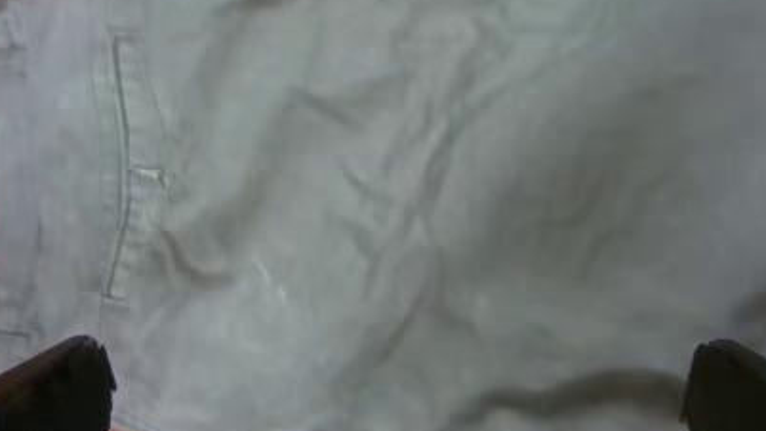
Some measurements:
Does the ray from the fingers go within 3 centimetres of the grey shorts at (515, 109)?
No
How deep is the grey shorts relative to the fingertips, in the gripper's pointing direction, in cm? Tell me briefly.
Close to 16.5 centimetres.
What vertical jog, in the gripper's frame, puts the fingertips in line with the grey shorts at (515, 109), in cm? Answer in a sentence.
Move 2.1 centimetres down.
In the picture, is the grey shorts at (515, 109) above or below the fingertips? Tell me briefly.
In the picture, the grey shorts at (515, 109) is above the fingertips.
